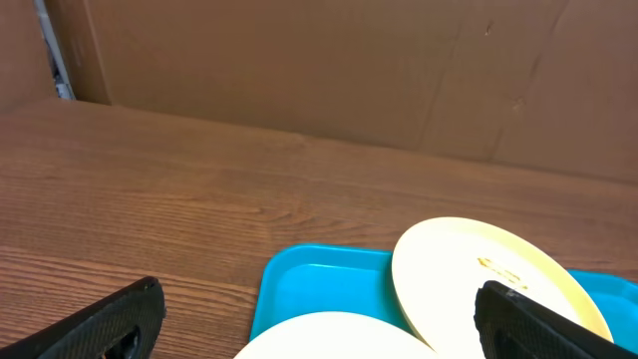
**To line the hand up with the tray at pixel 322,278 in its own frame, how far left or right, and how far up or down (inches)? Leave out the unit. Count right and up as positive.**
(0.1, -6.0)

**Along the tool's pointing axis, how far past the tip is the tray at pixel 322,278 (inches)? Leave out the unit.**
6.7

